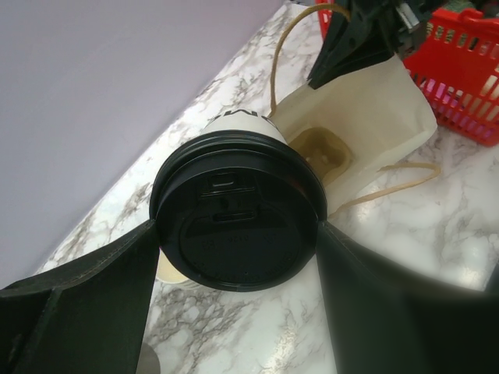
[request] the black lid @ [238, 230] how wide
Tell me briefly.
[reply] About 79 millimeters.
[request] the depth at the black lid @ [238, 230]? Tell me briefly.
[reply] Maybe 139 millimeters.
